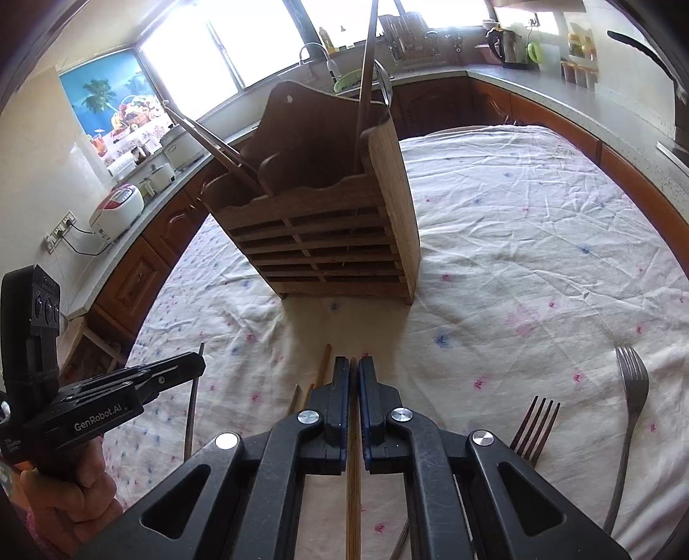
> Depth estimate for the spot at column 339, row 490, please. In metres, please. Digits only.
0.140
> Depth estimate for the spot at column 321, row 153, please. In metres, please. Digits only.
0.184
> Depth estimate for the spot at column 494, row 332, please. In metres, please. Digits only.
0.172
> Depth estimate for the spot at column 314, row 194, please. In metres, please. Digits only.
0.153
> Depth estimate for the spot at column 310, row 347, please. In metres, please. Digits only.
0.220
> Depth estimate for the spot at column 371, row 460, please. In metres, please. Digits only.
0.062
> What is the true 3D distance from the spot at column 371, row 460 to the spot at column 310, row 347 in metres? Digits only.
0.163
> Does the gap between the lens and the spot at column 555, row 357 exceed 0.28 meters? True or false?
false
